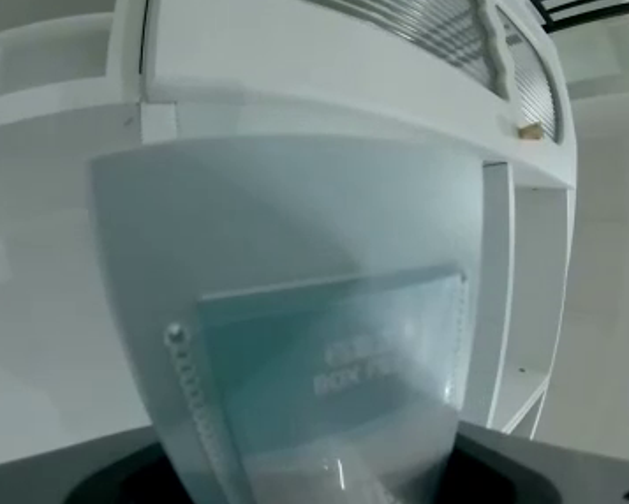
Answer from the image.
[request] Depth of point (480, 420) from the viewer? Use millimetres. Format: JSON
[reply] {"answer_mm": 282}
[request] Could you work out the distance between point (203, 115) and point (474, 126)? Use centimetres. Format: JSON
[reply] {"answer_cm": 19.4}
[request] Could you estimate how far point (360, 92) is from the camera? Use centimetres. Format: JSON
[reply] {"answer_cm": 13.0}
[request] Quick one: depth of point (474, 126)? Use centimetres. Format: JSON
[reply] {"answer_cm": 18.6}
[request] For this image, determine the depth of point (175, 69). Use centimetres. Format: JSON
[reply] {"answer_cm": 8.8}
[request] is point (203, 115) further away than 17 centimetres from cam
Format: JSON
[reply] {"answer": false}
